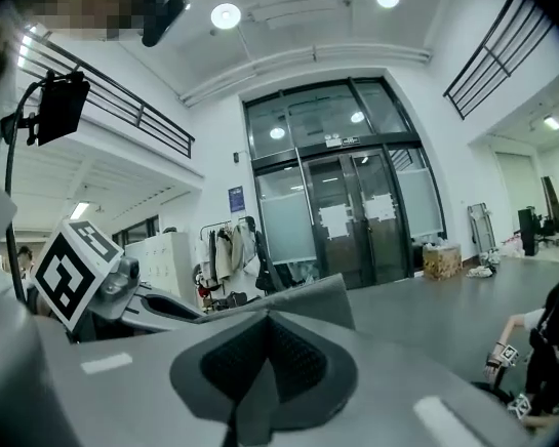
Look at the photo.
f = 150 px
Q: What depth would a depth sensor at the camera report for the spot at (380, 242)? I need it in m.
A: 2.54 metres
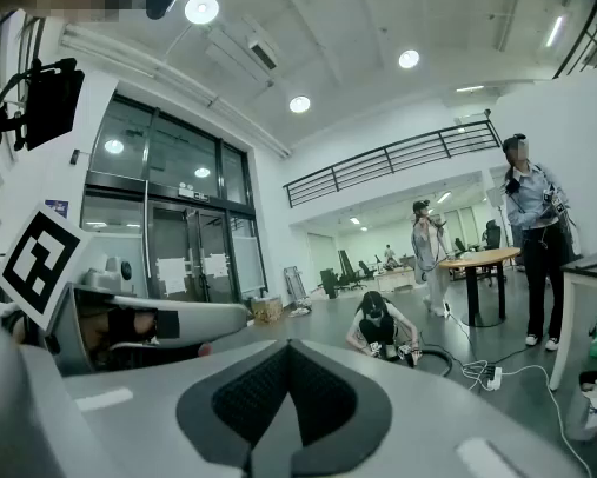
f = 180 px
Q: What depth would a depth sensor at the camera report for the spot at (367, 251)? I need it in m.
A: 8.49 metres
